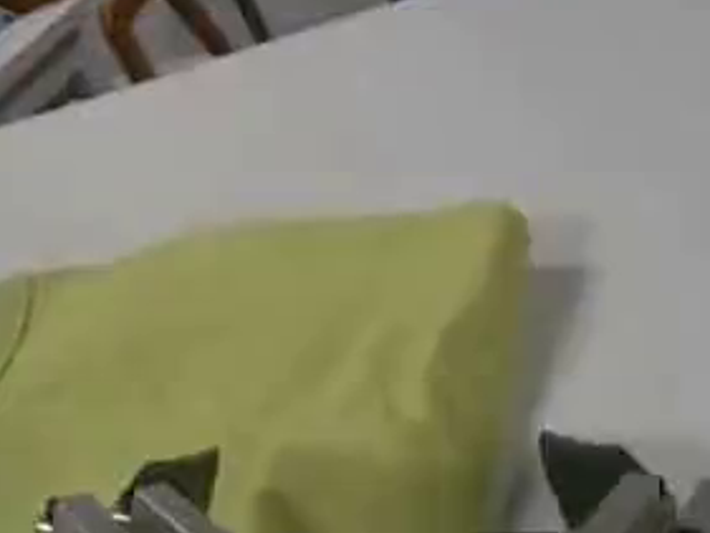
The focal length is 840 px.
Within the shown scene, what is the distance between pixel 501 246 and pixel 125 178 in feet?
0.97

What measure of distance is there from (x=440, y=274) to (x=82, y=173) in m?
0.34

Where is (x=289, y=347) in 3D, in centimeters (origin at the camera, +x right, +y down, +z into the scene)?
(-2.4, 3.0, 31.0)

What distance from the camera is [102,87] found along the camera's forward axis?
1.15m

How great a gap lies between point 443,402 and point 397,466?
0.080ft

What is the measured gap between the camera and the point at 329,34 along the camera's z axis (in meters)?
0.56

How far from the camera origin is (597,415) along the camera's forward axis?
0.23 m

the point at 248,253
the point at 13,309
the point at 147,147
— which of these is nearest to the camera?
the point at 248,253

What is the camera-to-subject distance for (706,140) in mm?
306

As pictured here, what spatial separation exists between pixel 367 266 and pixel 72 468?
134mm

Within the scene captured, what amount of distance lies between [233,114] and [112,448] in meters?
0.26

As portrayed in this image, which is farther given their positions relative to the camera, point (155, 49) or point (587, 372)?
point (155, 49)

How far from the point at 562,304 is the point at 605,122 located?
4.24 inches

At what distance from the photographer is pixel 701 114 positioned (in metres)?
0.32

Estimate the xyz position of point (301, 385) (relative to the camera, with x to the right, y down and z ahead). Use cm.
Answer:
(-1.8, 4.1, 28.9)

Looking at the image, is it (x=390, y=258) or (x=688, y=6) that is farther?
(x=688, y=6)

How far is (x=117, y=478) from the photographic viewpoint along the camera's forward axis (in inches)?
11.50

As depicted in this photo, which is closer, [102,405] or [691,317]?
[691,317]

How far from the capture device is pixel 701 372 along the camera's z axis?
0.743 ft

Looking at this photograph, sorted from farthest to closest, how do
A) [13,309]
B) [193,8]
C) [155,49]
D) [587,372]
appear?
[155,49], [193,8], [13,309], [587,372]

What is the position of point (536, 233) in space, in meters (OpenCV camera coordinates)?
(0.066, -0.012, 0.305)

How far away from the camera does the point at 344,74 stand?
496 millimetres

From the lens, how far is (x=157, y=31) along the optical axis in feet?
7.05
